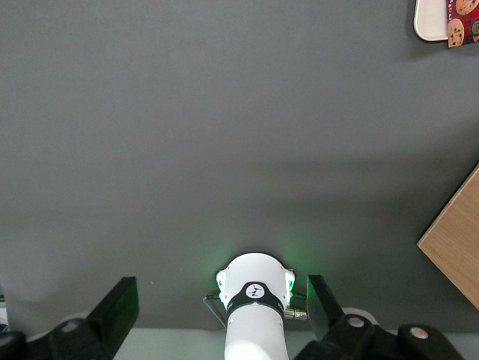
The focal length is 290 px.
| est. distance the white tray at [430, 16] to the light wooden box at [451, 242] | 41.6 centimeters |
